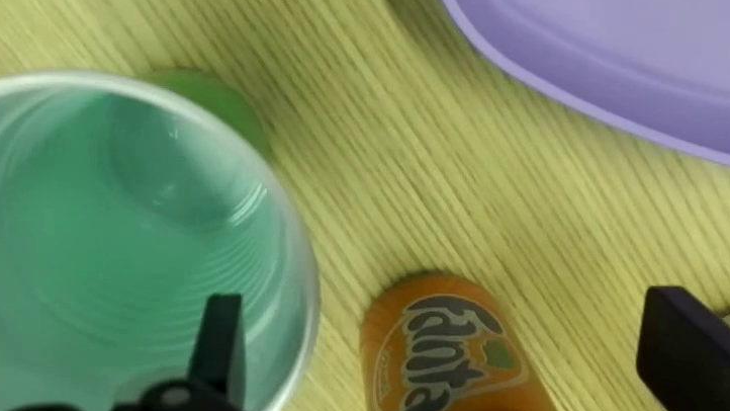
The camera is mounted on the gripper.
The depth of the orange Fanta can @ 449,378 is 21.4 cm.
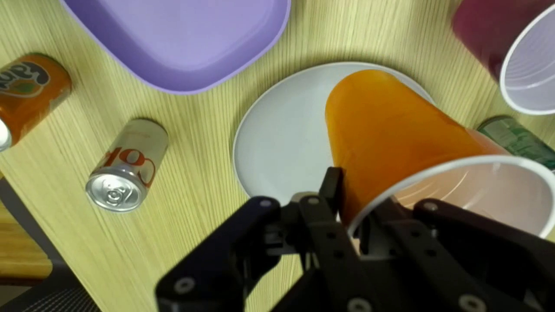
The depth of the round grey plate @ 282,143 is 40.2 cm.
